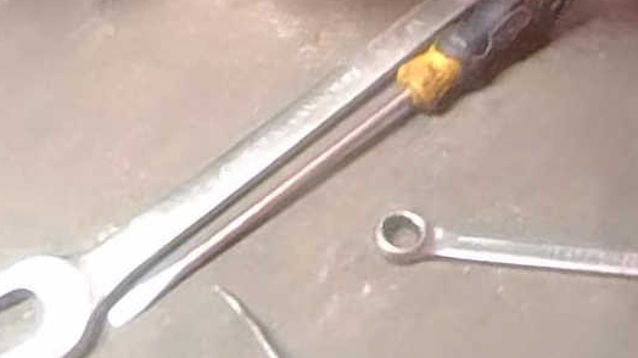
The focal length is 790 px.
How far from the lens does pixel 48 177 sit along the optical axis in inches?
13.58

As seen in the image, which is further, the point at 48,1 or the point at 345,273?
the point at 48,1

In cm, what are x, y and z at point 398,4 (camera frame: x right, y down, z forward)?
(4.0, -8.8, 39.4)

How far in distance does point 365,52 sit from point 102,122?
12.3 centimetres

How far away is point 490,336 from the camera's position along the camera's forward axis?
28.3 cm

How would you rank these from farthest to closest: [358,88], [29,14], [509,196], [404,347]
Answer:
[29,14] → [358,88] → [509,196] → [404,347]

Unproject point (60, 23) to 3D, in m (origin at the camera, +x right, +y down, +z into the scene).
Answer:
(-0.129, -0.078, 0.406)

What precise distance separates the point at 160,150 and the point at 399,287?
0.125 metres

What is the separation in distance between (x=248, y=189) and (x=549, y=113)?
0.447ft

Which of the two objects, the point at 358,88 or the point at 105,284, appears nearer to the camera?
the point at 105,284

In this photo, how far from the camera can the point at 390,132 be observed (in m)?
0.342

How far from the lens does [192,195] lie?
32.7cm

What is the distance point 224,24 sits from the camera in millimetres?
397

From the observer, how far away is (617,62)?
0.358m

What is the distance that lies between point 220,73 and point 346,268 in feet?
0.408

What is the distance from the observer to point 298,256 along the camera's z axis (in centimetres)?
31.1

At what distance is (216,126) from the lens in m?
0.356

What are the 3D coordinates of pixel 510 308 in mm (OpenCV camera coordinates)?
(71, 48, 289)

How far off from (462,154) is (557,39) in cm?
8.5

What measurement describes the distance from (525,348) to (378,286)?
5.9 centimetres

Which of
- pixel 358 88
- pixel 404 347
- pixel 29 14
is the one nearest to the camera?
pixel 404 347

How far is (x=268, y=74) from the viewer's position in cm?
37.2

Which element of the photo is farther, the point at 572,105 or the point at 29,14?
the point at 29,14
